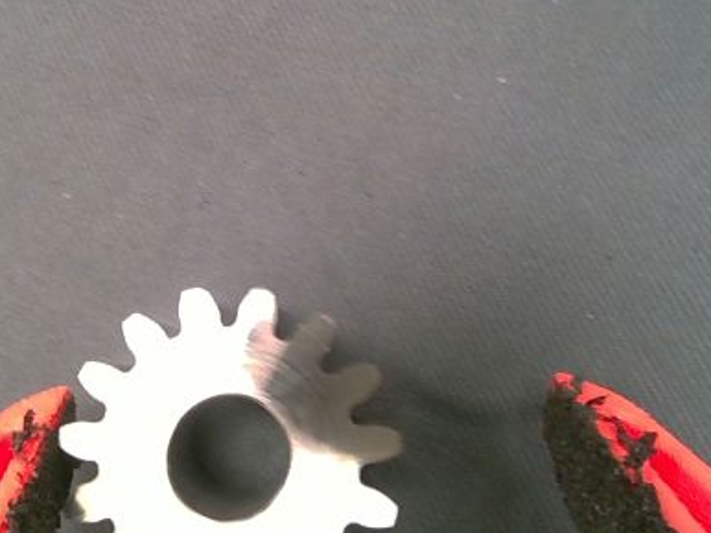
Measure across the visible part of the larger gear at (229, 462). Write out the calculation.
Actual span ≈ 3.7 cm
Opposite edges: (76, 501), (378, 426)
Apparent span = √((378 − 76)² + (501 − 426)²) = 311 px
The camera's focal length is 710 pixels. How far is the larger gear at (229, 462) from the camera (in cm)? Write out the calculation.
Depth = focal length × actual span ÷ apparent span = 710 × 3.7 ÷ 311 = 8.4 cm
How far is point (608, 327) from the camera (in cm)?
11.0
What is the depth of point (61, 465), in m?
0.08
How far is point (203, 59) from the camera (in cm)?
12.1
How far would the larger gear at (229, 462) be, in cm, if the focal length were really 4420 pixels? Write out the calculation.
Depth = focal length × actual span ÷ apparent span = 4420 × 3.7 ÷ 311 = 52.6 cm
